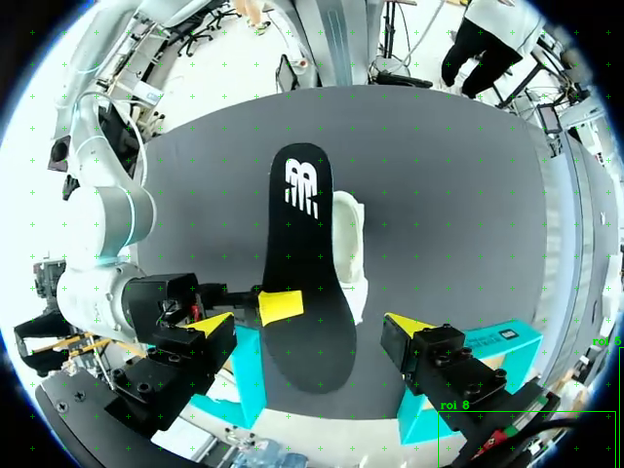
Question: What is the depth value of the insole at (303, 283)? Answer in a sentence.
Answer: The distance from the camera to the insole at (303, 283) comes out to 17.8 centimeters.

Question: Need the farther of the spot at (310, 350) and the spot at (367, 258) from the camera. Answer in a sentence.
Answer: As for the spot at (310, 350) and the spot at (367, 258), the farther away is the spot at (367, 258).

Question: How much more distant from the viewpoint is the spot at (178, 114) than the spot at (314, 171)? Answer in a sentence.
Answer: The distance from the camera to the spot at (178, 114) exceeds that to the spot at (314, 171) by 135.0 centimeters.

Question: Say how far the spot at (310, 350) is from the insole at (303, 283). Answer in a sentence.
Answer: The 3D distance between the spot at (310, 350) and the insole at (303, 283) comes to 6.8 centimeters.

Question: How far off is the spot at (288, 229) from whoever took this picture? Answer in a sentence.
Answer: The spot at (288, 229) has a depth from the camera of 17.9 centimeters.

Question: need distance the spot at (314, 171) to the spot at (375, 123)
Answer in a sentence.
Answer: The straight-line distance between the spot at (314, 171) and the spot at (375, 123) is 36.6 centimeters.

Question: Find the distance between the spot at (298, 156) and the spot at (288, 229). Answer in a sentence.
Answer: The actual distance between the spot at (298, 156) and the spot at (288, 229) is close to 7.2 centimeters.

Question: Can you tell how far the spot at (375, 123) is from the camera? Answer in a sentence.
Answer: The estimated depth of the spot at (375, 123) from the camera is 43.1 centimeters.

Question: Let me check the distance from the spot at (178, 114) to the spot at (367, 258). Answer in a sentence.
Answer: In the real scene, the spot at (178, 114) and the spot at (367, 258) are separated by 229.0 centimeters, point to point.

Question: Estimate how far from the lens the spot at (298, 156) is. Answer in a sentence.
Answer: From the look of it, the spot at (298, 156) is 18.7 centimeters from the camera.

